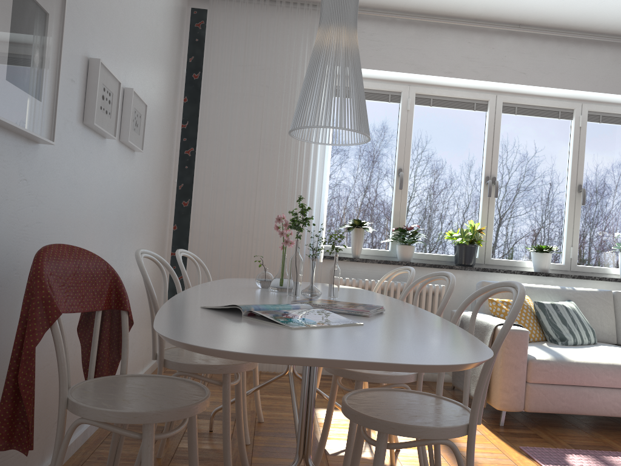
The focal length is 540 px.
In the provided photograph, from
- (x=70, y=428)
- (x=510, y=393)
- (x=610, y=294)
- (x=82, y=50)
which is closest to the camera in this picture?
(x=70, y=428)

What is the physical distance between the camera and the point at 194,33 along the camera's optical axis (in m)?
4.22

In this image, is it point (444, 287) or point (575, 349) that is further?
point (444, 287)

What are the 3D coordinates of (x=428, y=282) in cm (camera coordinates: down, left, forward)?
(18, -53, 240)

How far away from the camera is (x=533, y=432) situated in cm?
317

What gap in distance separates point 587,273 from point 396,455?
2923 millimetres

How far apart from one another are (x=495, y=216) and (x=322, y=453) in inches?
117

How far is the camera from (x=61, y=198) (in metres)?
2.04

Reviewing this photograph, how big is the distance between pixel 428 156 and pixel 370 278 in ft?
3.89

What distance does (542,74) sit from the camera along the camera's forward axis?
173 inches

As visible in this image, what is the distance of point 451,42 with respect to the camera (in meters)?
4.35

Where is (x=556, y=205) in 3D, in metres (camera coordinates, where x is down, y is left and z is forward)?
(-0.32, -2.13, 4.66)

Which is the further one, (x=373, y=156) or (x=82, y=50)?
(x=373, y=156)

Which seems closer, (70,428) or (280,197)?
(70,428)

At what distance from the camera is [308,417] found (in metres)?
1.54

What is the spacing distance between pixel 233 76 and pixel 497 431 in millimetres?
3091

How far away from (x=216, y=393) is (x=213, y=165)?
1.71m

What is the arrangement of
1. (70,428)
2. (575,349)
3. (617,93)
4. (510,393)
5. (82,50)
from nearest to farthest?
(70,428), (82,50), (510,393), (575,349), (617,93)

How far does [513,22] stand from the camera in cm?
430

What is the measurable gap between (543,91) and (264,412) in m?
3.45

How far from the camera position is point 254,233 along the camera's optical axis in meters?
4.16

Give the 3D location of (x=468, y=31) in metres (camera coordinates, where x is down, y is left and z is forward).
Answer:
(-1.71, -1.28, 4.36)

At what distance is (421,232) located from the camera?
4.57 meters
